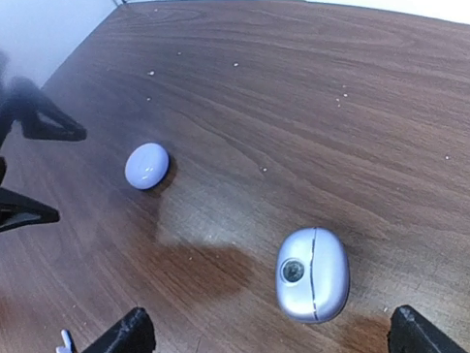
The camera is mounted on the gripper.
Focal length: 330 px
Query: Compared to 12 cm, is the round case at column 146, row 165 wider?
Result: no
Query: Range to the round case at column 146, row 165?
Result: Estimated at 0.303 m.
